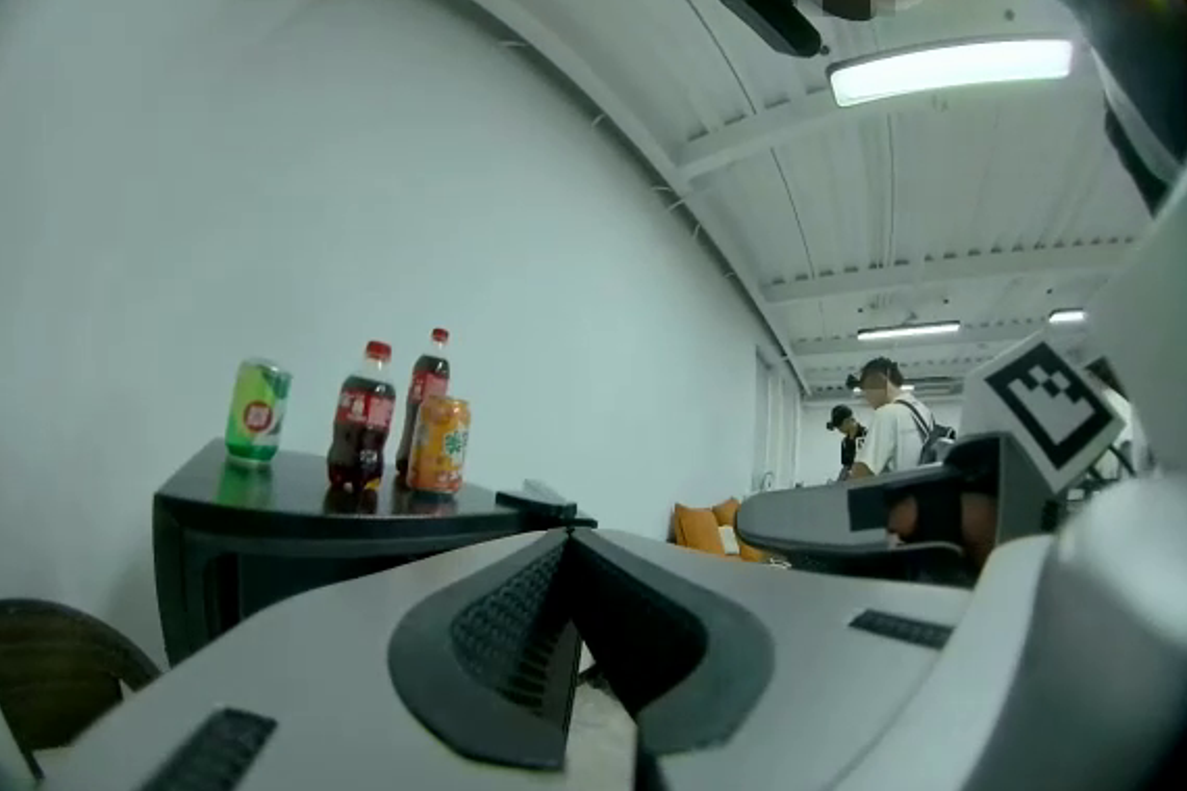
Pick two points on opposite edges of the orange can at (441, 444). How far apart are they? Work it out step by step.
Physical size ≈ 6.0 cm
Edge pixels: (413, 441), (465, 448)
Size in the image = √((465 − 413)² + (448 − 441)²) = 52 px
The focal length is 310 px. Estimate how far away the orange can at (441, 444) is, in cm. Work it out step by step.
Depth = focal length × physical size / size in the image = 310 × 6.0 / 52 = 35.8 cm
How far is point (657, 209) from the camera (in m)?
1.631
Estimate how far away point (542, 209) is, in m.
1.066
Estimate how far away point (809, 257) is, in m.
2.032
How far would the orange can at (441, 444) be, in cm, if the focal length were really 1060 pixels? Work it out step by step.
Depth = focal length × physical size / size in the image = 1060 × 6.0 / 52 = 122.3 cm
